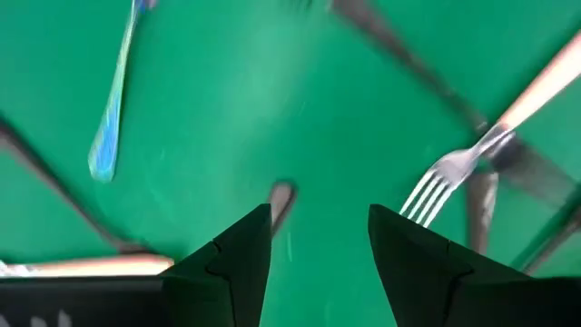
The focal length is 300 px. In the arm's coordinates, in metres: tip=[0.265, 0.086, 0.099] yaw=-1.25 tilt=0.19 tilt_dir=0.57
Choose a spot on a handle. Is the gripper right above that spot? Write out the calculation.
Handle: pixel (561, 72)
Going straight down, the gripper lands at: (315, 168)
Error right in the picture ~ 0.157 m
Error up in the picture ~ 0.066 m
Picture right, in the arm's axes = (cos(yaw), sin(yaw)) = (cos(-1.25), sin(-1.25)) = (0.315, -0.949)
Picture up, in the arm's axes = (-sin(yaw), cos(yaw)) = (0.949, 0.315)
Move = error right * picture right + error up * picture up = 0.157 * (0.315, -0.949) + 0.066 * (0.949, 0.315) = (0.112, -0.128) m
Goal = tip + move = (0.265, 0.086) + (0.112, -0.128) = (0.377, -0.042) m
Length of the move = sqrt(0.112**2 + (-0.128)**2) = 0.170 m
Lined up (within 0.02 m)? 0.170 >= 0.02, so no
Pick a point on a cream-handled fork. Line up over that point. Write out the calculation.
Cream-handled fork: pixel (447, 173)
Going straight down, the gripper lands at: (315, 168)
Error right in the picture ~ 0.094 m
Error up in the picture ~ -0.003 m
Picture right, in the arm's axes = (cos(yaw), sin(yaw)) = (cos(-1.25), sin(-1.25)) = (0.315, -0.949)
Picture up, in the arm's axes = (-sin(yaw), cos(yaw)) = (0.949, 0.315)
Move = error right * picture right + error up * picture up = 0.094 * (0.315, -0.949) + (-0.003) * (0.949, 0.315) = (0.027, -0.090) m
Goal = tip + move = (0.265, 0.086) + (0.027, -0.090) = (0.292, -0.004) m
Length of the move = sqrt(0.027**2 + (-0.090)**2) = 0.094 m
Lined up to begin with (within 0.02 m)? 0.094 >= 0.02, so no
